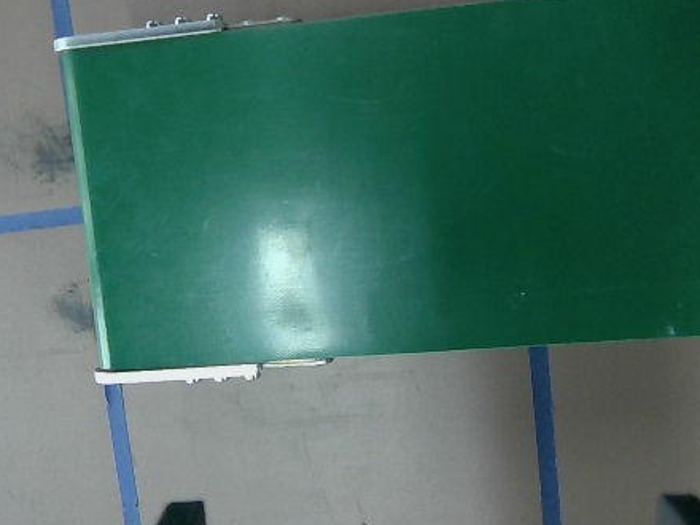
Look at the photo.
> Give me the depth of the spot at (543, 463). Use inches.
15.8
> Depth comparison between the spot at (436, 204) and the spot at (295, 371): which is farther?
spot at (295, 371)
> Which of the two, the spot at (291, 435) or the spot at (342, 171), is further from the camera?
spot at (291, 435)
